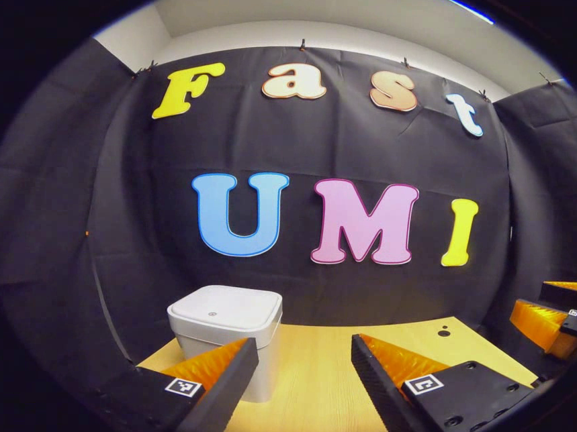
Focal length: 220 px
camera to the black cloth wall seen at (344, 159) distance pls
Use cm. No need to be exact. 67 cm, roughly.
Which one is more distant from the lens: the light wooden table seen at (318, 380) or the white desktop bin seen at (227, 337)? It's the light wooden table.
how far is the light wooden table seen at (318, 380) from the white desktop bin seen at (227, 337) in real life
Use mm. That's roughly 350 mm.
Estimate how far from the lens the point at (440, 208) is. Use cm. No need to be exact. Depth: 63 cm.
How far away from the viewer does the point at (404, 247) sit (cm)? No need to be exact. About 65 cm from the camera.
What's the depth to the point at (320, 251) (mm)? The camera is 691 mm from the point at (320, 251).
